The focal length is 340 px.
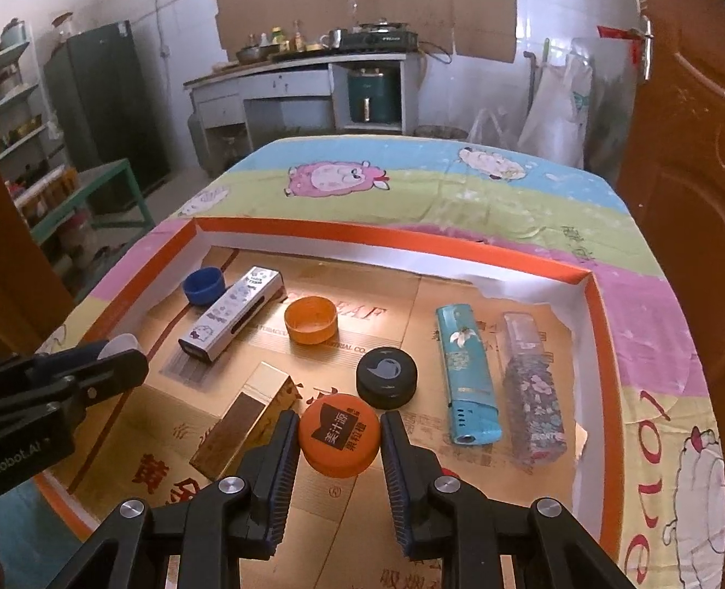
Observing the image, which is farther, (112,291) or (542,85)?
(542,85)

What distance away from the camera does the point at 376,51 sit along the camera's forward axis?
116.9cm

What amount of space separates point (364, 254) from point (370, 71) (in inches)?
60.32

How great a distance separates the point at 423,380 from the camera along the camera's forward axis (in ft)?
0.541

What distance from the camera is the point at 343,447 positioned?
10.5cm

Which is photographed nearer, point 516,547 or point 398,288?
point 516,547

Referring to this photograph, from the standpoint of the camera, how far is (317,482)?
0.423 ft

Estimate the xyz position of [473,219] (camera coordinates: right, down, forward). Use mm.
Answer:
(98, -68, 284)

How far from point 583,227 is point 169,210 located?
2209 millimetres

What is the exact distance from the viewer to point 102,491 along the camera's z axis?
11.8cm

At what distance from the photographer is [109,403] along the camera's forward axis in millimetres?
159

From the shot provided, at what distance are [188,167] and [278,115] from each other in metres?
1.155

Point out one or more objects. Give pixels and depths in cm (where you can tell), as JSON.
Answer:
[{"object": "clear flowered lighter", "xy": [532, 390]}, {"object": "teal lighter", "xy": [467, 373], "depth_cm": 15.2}, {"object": "orange bottle cap", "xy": [339, 434], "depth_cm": 10.8}]

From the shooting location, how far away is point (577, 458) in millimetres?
125

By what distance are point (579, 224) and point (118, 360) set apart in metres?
0.384

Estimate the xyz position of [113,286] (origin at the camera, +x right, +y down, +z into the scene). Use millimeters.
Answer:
(-225, -14, 248)

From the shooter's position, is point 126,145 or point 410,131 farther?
point 126,145

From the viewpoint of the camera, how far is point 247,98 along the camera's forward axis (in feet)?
4.770
